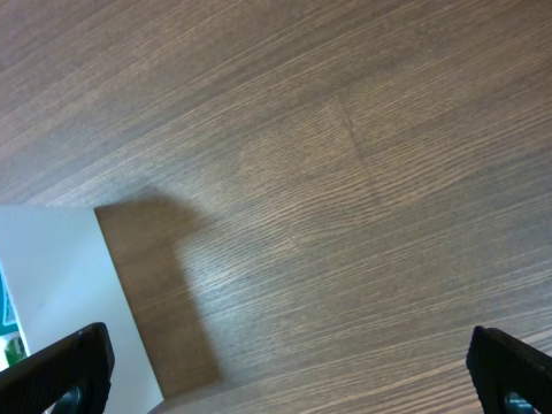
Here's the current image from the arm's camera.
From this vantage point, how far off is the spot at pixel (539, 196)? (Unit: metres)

About 0.253 metres.

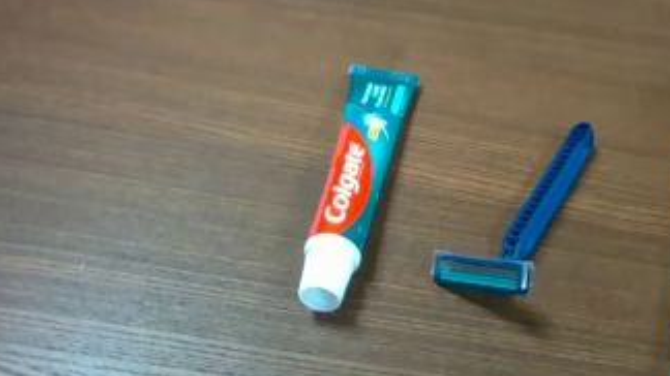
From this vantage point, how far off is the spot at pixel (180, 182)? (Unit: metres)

About 0.306 metres.

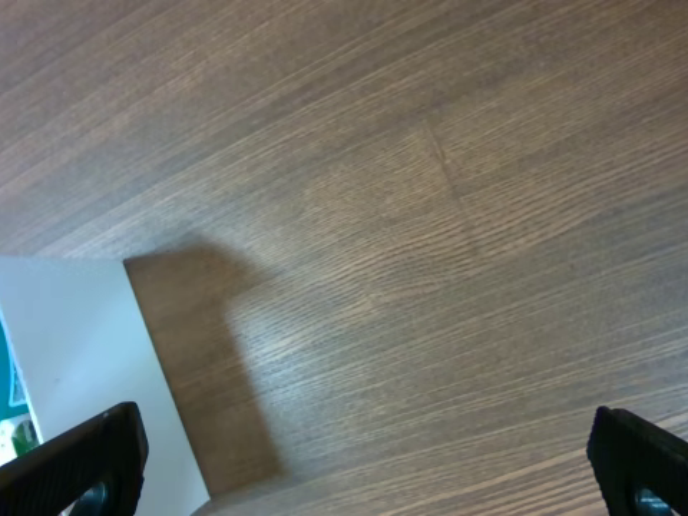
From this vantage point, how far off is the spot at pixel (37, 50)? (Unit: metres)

About 0.391 metres.

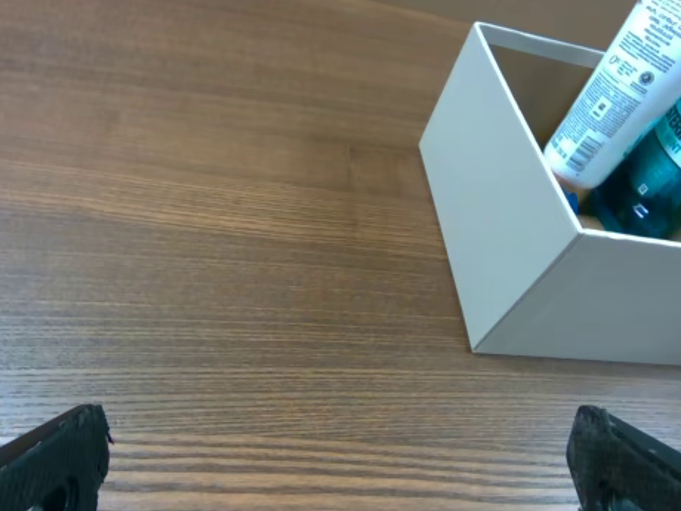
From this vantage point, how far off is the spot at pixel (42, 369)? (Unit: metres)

About 0.210 metres.

